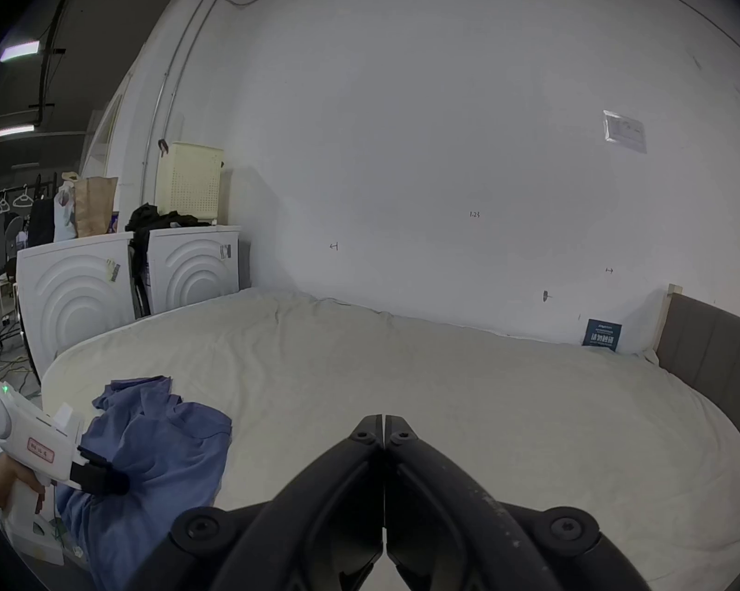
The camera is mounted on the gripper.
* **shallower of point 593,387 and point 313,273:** Point 593,387
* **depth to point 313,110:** 46.8 inches
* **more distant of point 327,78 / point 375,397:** Point 327,78
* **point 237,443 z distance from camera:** 13.7 inches
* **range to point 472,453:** 14.2 inches
